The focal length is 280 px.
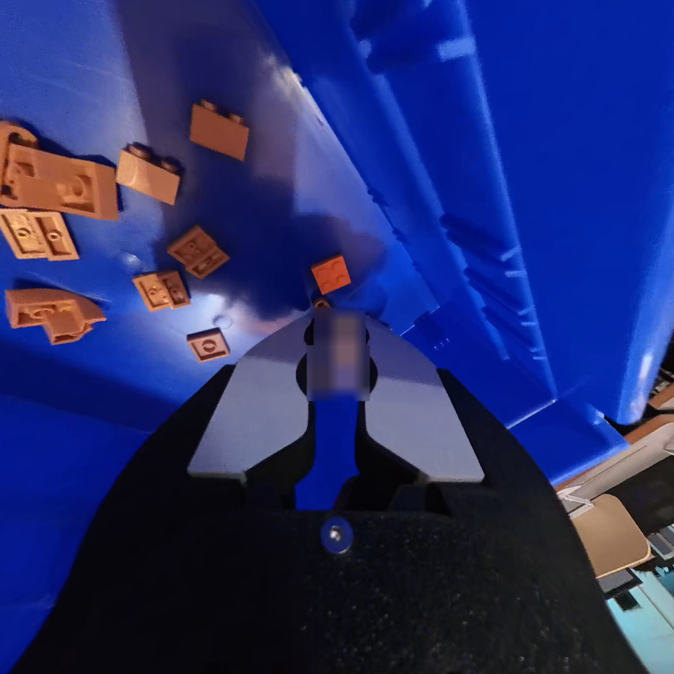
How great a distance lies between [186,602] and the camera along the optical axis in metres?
0.04

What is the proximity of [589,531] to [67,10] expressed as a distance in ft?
6.17

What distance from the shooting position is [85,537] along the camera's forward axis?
2.06 inches

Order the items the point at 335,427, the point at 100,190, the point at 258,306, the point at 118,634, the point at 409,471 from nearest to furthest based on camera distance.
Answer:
the point at 118,634 → the point at 409,471 → the point at 100,190 → the point at 258,306 → the point at 335,427

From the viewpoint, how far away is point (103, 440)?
0.15 meters

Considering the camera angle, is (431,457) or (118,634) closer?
(118,634)

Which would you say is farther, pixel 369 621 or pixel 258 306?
pixel 258 306

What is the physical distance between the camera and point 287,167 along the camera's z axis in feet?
0.35

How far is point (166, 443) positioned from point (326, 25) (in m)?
0.10

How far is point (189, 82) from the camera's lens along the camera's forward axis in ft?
0.28

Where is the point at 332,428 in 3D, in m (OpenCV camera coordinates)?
(-0.003, 0.057, 0.177)

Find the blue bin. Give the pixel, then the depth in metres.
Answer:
[474,182], 0.057 metres

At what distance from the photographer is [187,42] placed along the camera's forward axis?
0.08m

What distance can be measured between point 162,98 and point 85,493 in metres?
0.17

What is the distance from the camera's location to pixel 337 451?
0.547 ft

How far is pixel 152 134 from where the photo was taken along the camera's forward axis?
0.09 meters

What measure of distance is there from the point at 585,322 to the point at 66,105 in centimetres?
14.7

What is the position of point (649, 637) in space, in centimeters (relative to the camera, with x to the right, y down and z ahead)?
(443.5, 426.1, 400.7)
